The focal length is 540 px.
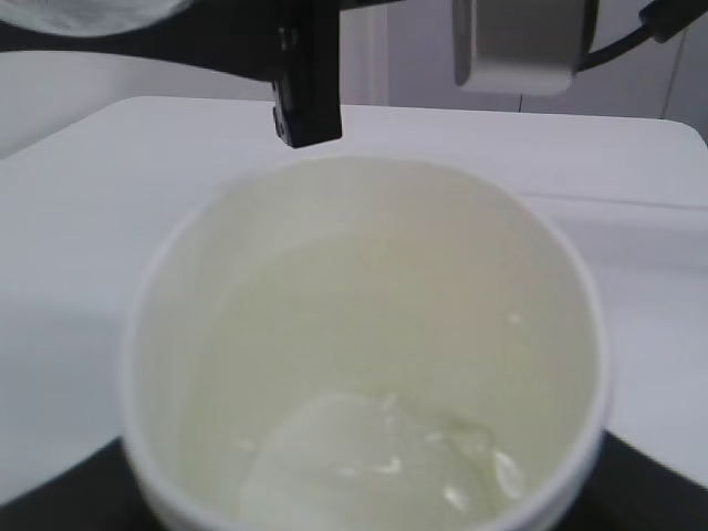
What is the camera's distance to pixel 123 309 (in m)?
0.294

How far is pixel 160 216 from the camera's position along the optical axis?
38.2cm

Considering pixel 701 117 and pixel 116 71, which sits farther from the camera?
pixel 701 117

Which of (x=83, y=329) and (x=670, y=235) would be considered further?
(x=670, y=235)

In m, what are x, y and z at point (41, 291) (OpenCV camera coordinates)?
(-0.178, 0.025, 0.312)

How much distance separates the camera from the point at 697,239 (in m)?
0.330

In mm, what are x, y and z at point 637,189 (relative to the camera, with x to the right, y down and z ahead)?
(200, -41, 387)

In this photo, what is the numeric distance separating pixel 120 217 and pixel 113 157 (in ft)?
0.397

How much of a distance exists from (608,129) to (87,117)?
0.513 m

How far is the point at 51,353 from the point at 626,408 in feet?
0.862

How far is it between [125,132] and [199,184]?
16.1cm

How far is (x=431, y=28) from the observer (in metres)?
1.565

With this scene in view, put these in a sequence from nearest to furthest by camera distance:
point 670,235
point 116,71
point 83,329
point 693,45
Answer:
1. point 83,329
2. point 670,235
3. point 116,71
4. point 693,45

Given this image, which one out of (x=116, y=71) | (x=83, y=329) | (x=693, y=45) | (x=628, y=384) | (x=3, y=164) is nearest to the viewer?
(x=628, y=384)

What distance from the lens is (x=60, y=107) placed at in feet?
1.813

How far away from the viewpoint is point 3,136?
50.0 cm

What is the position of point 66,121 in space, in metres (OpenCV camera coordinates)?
(-0.295, -0.130, 0.563)

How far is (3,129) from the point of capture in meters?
0.499

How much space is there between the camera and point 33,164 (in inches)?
18.55

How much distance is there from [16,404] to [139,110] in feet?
1.383

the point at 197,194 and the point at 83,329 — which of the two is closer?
the point at 83,329

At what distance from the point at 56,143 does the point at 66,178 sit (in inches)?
3.69

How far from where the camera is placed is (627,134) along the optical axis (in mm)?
474
